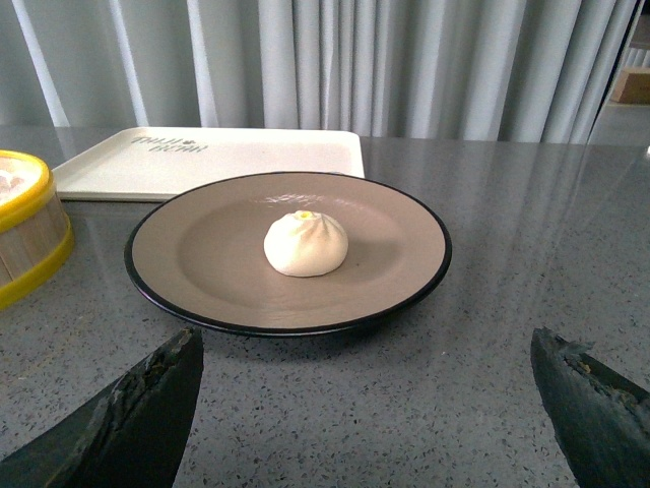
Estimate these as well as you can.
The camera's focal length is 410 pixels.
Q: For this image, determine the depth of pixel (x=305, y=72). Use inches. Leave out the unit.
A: 25.5
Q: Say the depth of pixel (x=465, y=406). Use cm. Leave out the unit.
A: 21.8
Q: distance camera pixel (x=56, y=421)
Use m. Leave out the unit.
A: 0.209
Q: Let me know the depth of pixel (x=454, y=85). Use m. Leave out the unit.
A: 0.669
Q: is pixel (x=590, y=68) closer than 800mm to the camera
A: yes
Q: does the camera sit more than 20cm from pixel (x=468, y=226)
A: yes
